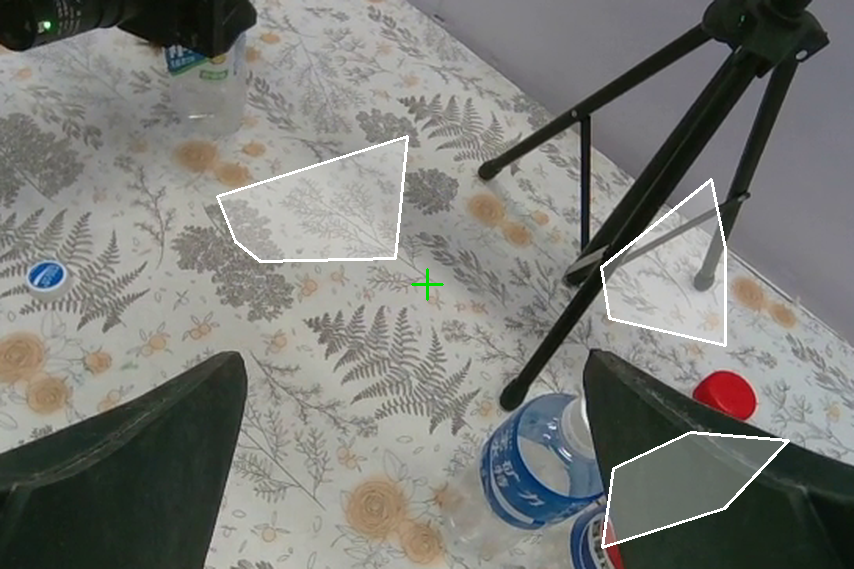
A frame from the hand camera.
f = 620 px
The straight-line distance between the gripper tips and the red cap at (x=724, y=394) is 0.274 m.
